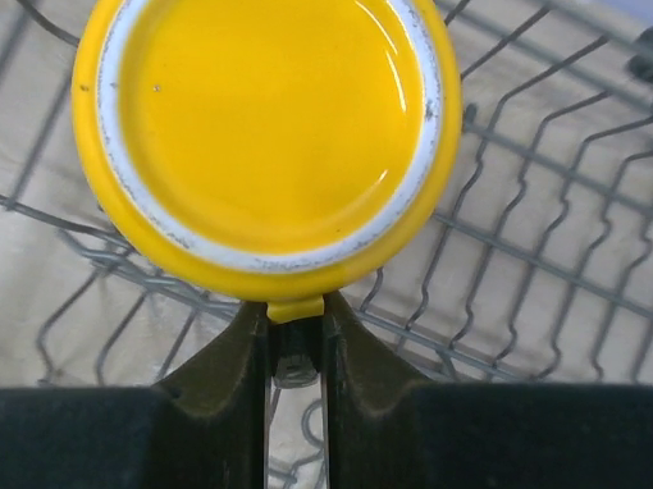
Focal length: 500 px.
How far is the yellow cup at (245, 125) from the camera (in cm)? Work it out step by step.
Real span ≈ 8.3 cm
Endpoints: (74, 125), (460, 125)
Span in the image = 460 - 74 = 386 px
Depth = focal length · real span / span in the image = 500 · 8.3 / 386 = 10.8 cm
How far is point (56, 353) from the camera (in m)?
0.28
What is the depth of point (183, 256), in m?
0.11
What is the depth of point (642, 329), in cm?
30.9
